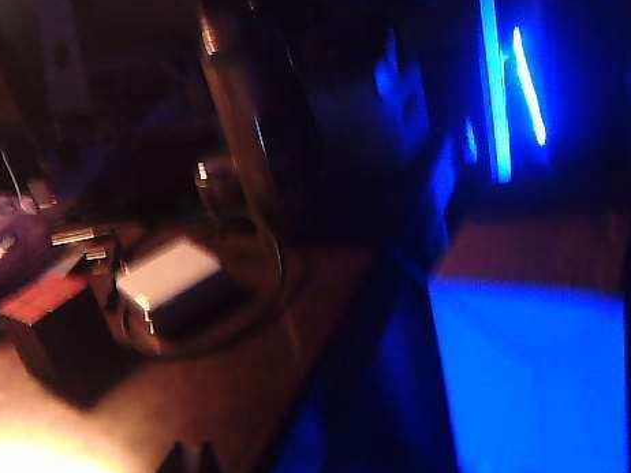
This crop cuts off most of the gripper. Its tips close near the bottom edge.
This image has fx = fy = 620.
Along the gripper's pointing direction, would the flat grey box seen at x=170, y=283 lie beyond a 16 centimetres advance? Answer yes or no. yes
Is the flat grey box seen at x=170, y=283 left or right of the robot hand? left
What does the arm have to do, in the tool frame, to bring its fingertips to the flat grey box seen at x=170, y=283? 6.6 centimetres to the left, then 25.1 centimetres down, then 36.2 centimetres forward
